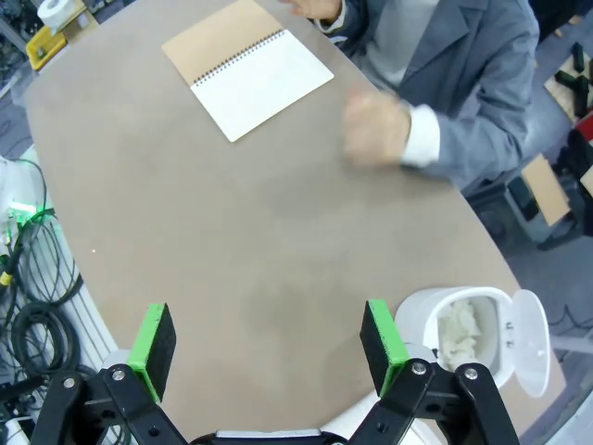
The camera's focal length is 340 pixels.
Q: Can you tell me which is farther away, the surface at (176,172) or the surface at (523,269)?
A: the surface at (523,269)
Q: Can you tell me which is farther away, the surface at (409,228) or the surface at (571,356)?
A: the surface at (571,356)
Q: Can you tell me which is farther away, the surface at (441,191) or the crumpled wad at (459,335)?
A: the surface at (441,191)
